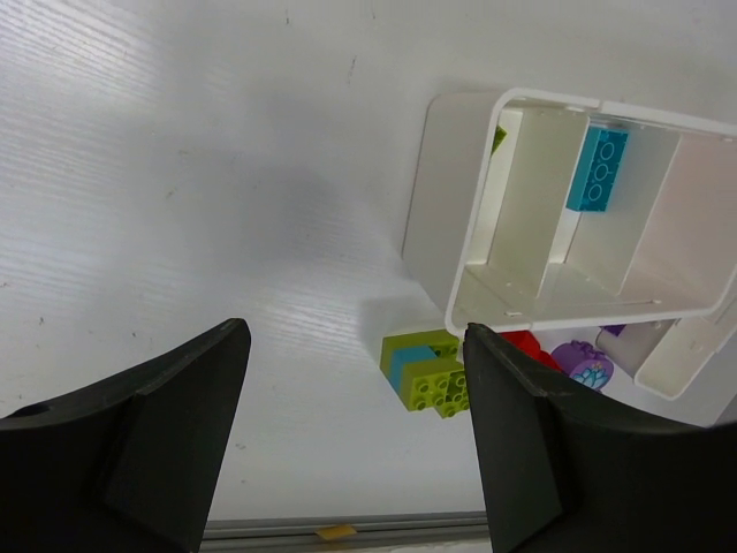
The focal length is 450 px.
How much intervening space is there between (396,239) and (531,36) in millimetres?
169

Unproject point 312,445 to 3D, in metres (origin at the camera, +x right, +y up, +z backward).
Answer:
(-0.049, -0.145, -0.397)

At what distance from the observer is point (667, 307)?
0.356m

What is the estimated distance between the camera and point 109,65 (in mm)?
233

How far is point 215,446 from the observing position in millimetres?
120

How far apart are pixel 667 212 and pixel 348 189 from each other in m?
0.293

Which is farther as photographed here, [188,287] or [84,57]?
[188,287]

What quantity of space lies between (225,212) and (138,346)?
10.9 cm

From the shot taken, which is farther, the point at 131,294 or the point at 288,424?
the point at 288,424

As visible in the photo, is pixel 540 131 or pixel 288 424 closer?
pixel 540 131

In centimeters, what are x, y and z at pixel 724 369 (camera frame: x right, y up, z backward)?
(49.3, -12.2, -61.8)

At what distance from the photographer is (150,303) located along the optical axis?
29.2cm

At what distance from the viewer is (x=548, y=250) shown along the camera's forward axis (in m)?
0.312

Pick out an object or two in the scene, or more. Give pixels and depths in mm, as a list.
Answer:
- wide tray (439, 207): 282 mm
- teal brick (599, 167): 350 mm

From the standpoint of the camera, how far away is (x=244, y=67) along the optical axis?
0.256m

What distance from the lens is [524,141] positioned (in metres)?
0.330

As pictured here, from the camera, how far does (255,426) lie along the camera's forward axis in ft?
1.200

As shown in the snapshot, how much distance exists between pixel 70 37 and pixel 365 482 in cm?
41.5
